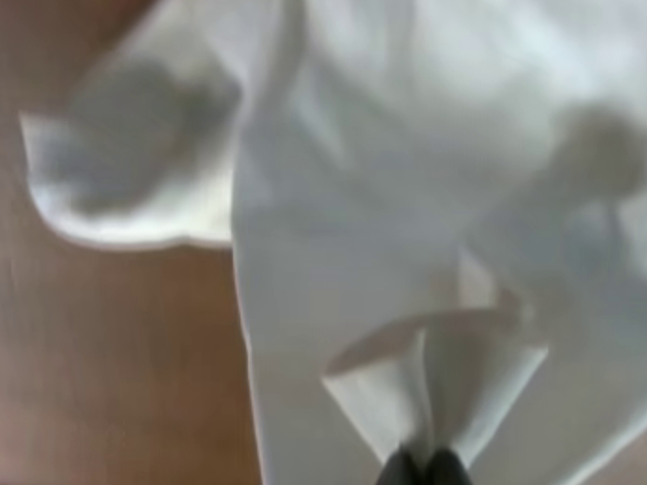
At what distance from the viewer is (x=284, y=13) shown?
0.18 metres

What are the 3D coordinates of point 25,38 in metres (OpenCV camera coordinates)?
(-0.081, -0.056, 0.186)

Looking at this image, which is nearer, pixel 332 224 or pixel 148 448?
pixel 332 224

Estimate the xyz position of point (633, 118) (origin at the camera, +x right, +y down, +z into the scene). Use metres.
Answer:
(0.101, -0.041, 0.185)

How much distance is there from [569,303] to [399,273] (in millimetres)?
64

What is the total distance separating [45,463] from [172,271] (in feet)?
0.37

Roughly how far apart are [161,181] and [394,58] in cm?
8.0

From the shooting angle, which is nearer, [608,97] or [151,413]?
[608,97]

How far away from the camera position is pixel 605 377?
8.73 inches

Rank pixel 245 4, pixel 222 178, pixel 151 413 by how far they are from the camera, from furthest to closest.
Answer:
pixel 151 413, pixel 222 178, pixel 245 4

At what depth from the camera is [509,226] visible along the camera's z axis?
20.3cm

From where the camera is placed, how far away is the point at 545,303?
21.0cm

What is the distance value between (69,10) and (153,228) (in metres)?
0.07

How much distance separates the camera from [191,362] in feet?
0.79

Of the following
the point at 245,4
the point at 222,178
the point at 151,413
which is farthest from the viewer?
the point at 151,413

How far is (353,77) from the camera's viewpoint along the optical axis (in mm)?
185

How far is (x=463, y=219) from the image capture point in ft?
0.67

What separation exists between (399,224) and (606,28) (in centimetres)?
8.9

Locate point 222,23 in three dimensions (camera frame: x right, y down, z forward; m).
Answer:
(-0.027, -0.061, 0.179)

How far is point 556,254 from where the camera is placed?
204 mm

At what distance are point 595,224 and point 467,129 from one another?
5.7 centimetres

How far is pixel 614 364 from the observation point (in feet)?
0.72

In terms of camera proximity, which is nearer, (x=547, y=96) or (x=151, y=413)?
(x=547, y=96)
